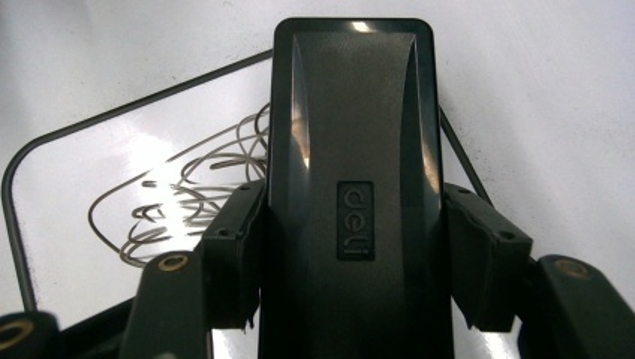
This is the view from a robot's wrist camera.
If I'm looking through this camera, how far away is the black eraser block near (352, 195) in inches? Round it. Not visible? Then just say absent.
about 3 inches
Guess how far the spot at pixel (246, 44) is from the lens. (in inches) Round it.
about 5 inches
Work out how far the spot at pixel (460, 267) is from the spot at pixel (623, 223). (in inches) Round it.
about 4 inches
